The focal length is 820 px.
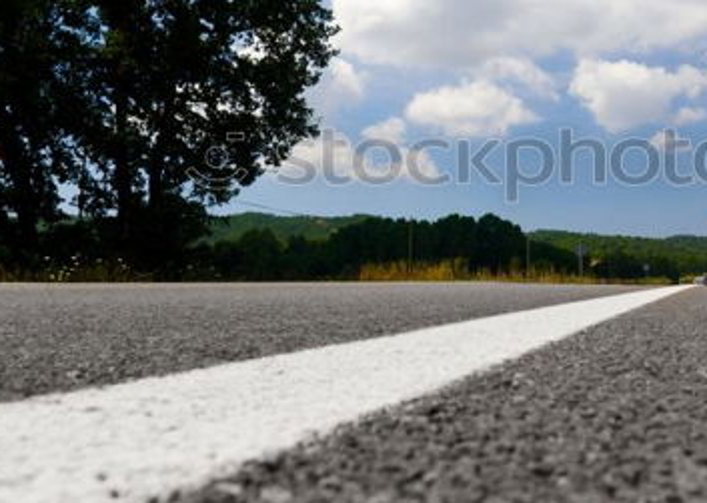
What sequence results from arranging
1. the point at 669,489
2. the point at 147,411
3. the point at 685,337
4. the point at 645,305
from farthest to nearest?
1. the point at 645,305
2. the point at 685,337
3. the point at 147,411
4. the point at 669,489

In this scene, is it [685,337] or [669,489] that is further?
[685,337]

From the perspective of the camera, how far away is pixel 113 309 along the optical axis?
4.02 meters

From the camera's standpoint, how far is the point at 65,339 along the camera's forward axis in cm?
259

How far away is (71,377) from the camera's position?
180 cm

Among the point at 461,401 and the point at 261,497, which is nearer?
the point at 261,497

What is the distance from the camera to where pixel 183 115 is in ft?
55.3

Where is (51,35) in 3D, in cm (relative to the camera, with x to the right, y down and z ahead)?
(-535, -393, 1544)

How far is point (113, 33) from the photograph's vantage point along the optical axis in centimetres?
1510

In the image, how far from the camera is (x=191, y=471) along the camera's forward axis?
97 centimetres

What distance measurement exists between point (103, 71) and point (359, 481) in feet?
53.2

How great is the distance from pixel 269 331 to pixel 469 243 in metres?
57.6

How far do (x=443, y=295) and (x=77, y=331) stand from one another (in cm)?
389

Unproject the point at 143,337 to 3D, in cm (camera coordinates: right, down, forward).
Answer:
(-62, 25, 265)

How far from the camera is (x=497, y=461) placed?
1015mm

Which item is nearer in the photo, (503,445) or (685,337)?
(503,445)

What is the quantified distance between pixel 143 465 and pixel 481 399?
0.65 m

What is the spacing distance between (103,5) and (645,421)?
17.0 meters

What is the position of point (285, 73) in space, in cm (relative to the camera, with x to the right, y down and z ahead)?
(-138, -372, 1716)

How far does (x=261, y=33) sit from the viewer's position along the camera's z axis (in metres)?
17.4

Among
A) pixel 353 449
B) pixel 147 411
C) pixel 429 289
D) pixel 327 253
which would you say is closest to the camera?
pixel 353 449

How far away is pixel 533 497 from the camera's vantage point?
864 mm

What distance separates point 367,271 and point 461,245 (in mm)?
43527
